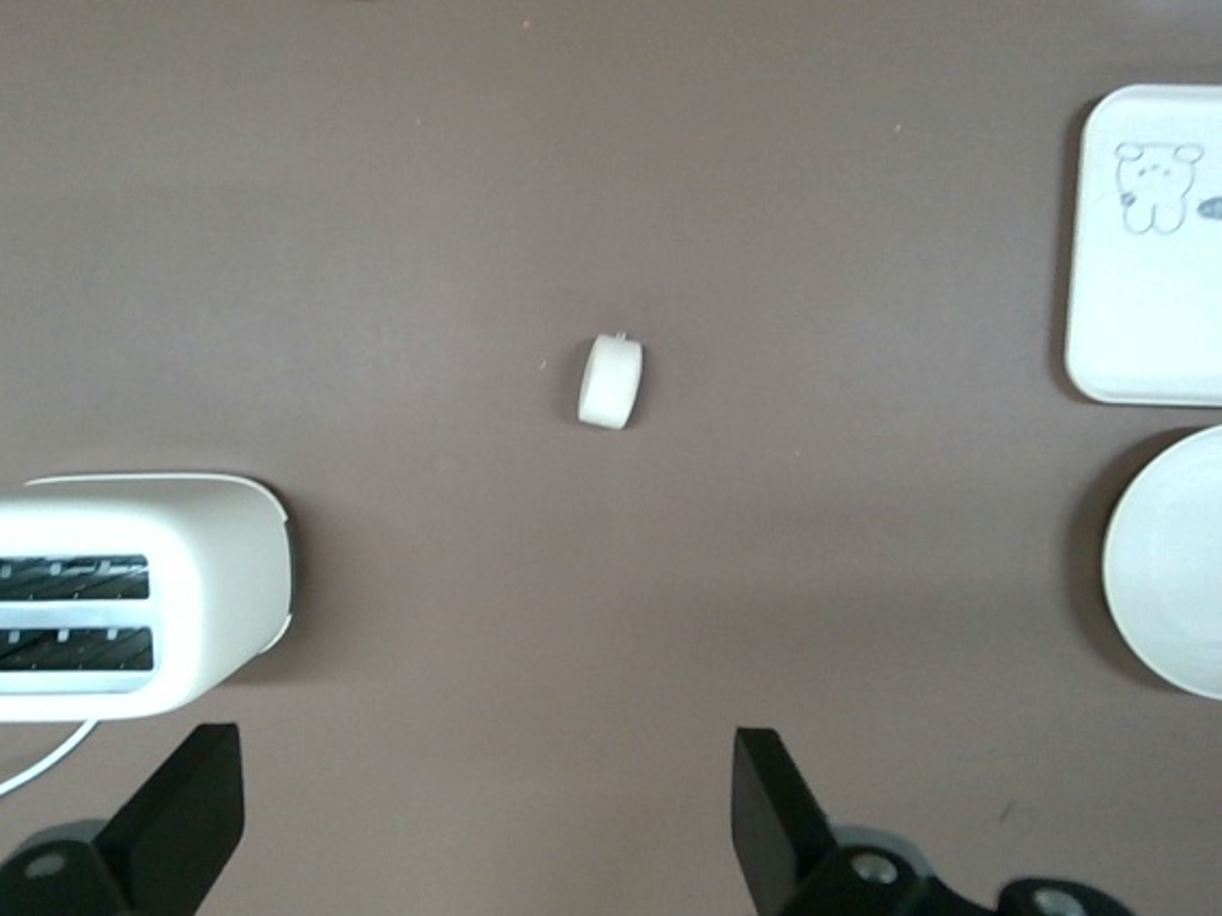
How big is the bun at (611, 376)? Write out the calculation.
Real size ~ 6.6 cm
Opposite edges: (602, 428), (620, 335)
Apparent size = sqrt((620 - 602)**2 + (428 - 335)**2) = 95 px
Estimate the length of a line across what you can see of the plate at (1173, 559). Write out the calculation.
Real size ~ 16.3 cm
Opposite edges: (1161, 453), (1161, 677)
Apparent size = 677 - 453 = 224 px
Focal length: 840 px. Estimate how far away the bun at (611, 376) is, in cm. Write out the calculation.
Depth = focal length * real size / apparent size = 840 * 6.6 / 95 = 58.4 cm
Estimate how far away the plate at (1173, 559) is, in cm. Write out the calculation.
Depth = focal length * real size / apparent size = 840 * 16.3 / 224 = 61.1 cm
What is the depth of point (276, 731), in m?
0.628
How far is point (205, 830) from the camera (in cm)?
13.5
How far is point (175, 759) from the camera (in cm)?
13.5
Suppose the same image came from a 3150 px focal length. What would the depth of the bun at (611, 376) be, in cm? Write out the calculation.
Depth = focal length * real size / apparent size = 3150 * 6.6 / 95 = 218.8 cm
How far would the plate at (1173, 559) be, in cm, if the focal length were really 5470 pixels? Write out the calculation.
Depth = focal length * real size / apparent size = 5470 * 16.3 / 224 = 398.0 cm
